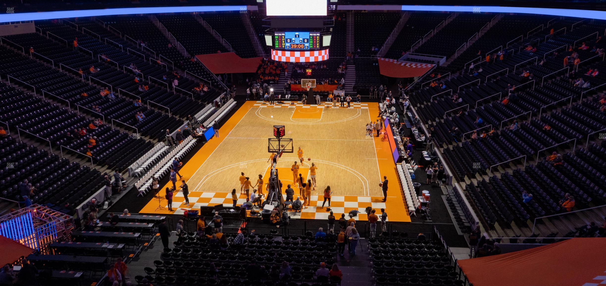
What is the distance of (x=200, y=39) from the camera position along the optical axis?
45.5m

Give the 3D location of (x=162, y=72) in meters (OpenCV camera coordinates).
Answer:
(-12.16, -6.09, 36.62)

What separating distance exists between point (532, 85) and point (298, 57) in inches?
605

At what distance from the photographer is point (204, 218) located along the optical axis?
16.7 metres

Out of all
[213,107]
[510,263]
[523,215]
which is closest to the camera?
[510,263]

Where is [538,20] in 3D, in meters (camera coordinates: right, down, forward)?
(21.83, -11.41, 39.22)

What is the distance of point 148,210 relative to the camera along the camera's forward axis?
18.9 metres

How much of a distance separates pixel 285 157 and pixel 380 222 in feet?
29.9

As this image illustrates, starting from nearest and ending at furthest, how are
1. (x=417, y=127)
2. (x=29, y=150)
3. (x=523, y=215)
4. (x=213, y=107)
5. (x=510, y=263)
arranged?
(x=510, y=263) → (x=523, y=215) → (x=29, y=150) → (x=417, y=127) → (x=213, y=107)

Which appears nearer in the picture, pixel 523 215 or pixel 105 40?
pixel 523 215

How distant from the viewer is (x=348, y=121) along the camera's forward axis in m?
33.2

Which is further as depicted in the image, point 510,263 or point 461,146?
point 461,146

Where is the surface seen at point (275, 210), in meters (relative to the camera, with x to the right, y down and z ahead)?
(-1.16, 2.87, 18.02)

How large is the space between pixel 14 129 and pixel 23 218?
8.64 metres

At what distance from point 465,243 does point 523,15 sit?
1331 inches

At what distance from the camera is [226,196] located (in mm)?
20219

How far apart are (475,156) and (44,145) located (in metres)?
22.0

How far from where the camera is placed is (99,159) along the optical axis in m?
21.9

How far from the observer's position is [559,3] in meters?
34.4

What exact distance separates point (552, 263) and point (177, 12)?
44.4 m

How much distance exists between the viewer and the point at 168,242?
15172 mm

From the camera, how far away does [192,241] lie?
1493 cm

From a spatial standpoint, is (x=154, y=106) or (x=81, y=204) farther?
(x=154, y=106)
